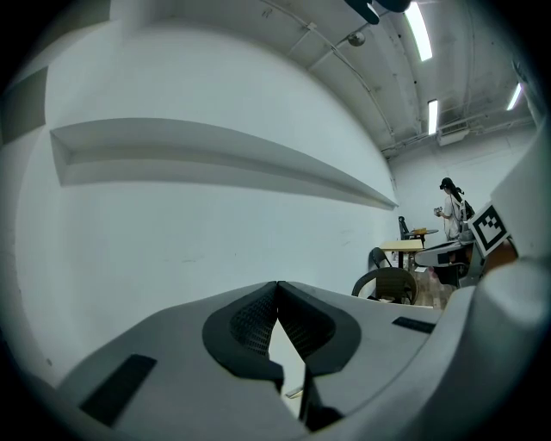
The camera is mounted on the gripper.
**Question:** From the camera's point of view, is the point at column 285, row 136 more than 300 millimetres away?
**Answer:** Yes

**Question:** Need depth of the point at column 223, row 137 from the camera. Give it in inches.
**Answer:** Around 16.8 inches

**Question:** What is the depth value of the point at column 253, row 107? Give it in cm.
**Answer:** Around 47.7 centimetres

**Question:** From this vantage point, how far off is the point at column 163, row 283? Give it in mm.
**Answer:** Around 336 millimetres

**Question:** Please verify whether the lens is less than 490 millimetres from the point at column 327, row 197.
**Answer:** No

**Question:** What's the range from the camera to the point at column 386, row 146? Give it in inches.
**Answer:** Around 119.0 inches

